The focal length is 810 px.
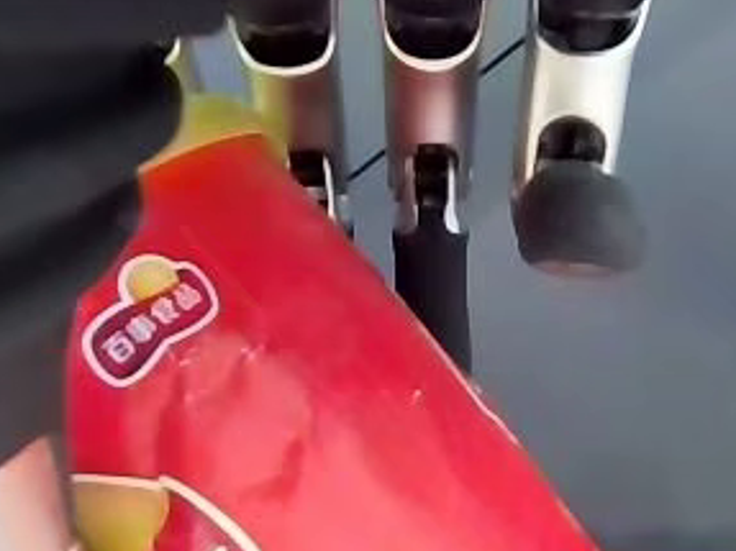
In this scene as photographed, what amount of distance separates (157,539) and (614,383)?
233mm

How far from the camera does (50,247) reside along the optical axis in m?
0.064

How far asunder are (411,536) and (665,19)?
23.4cm

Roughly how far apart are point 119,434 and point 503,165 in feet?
0.704

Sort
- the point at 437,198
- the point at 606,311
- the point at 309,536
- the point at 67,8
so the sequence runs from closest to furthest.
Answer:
the point at 67,8
the point at 309,536
the point at 437,198
the point at 606,311

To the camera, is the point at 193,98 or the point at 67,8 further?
the point at 193,98

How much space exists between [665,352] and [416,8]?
0.213 meters

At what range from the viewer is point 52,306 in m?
0.065

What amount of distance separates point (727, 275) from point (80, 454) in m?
0.249

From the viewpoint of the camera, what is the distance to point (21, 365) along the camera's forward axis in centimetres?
6.6

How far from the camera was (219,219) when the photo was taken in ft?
0.346

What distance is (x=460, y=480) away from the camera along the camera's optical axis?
10.0 cm

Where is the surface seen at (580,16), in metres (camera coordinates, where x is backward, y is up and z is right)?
(-0.114, 0.037, 0.030)

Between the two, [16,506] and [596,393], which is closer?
[16,506]

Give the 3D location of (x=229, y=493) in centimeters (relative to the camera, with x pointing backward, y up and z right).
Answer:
(-9.4, -2.5, -1.6)

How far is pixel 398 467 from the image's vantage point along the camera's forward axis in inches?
3.86

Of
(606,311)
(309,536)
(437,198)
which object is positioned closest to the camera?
(309,536)

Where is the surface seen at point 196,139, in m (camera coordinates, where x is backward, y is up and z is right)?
(-0.110, 0.018, -0.023)

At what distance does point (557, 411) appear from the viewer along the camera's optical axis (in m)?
0.301

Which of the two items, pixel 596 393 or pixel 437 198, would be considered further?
pixel 596 393

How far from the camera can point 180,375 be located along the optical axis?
0.322 feet

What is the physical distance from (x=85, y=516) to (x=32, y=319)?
38mm

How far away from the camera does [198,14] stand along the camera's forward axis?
6.3 cm
